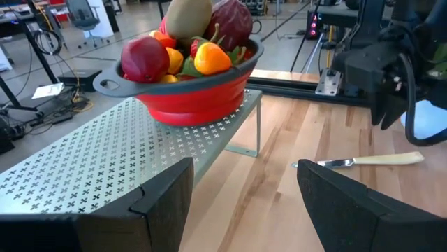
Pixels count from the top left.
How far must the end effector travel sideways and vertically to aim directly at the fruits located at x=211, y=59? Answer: left by 2.4 cm; up by 4.3 cm
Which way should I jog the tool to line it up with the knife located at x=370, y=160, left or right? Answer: right
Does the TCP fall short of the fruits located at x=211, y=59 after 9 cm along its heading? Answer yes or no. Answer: yes
